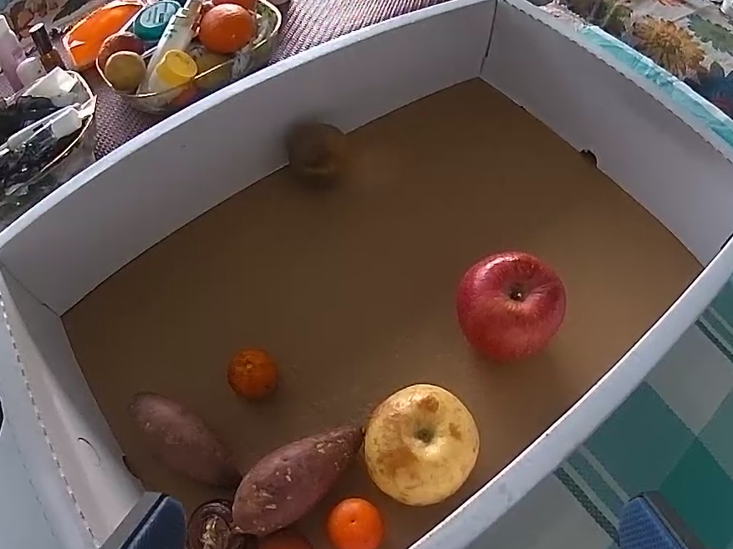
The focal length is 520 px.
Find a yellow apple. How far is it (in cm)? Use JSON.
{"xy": [420, 454], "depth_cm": 26.3}
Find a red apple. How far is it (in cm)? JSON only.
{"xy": [511, 306], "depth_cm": 29.7}
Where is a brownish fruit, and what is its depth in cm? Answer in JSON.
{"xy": [318, 151], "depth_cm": 37.0}
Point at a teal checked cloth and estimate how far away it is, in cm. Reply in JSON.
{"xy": [724, 495], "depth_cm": 30.8}
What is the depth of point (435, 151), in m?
0.415
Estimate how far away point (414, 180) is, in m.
0.401
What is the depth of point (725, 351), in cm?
35.4
